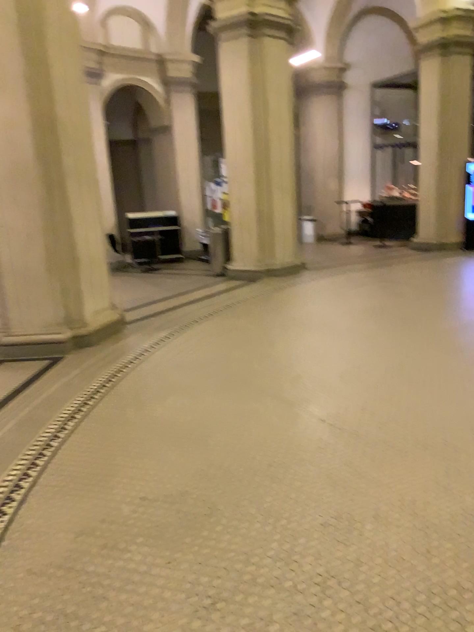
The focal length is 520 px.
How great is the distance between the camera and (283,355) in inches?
181

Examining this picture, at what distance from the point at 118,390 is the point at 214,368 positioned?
2.72ft

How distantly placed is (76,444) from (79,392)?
90 centimetres

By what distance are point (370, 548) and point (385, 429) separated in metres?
1.14

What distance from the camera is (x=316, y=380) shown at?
13.4ft

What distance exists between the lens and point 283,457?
3.00 meters

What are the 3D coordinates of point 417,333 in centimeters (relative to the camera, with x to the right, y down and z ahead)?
(169, 23, 488)

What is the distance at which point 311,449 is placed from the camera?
3.06m

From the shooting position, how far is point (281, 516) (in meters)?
2.46

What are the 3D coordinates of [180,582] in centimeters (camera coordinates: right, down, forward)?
(-22, 110, 210)

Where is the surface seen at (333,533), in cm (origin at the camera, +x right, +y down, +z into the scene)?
(43, 99, 232)

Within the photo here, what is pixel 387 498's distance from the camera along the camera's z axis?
2.54m

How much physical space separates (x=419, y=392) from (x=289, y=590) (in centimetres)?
212

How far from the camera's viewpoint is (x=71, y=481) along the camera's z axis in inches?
114

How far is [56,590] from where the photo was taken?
2.10 metres

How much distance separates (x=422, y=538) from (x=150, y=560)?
1164 millimetres

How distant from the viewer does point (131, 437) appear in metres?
3.37

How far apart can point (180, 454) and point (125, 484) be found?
392mm
